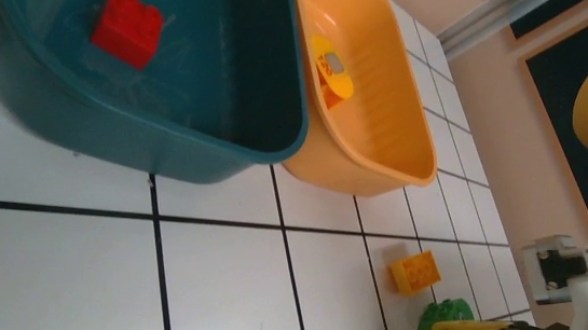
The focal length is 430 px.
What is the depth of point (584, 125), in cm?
66.4
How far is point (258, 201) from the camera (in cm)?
30.4
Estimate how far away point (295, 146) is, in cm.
24.6
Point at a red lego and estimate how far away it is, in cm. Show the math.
Pixel: (127, 27)
Endpoints: (115, 56), (143, 4)
Apparent span = √((143 − 115)² + (56 − 4)²) = 59 px
Real span ≈ 3.6 cm
Depth = focal length × real span / apparent span = 430 × 3.6 / 59 = 26.2 cm
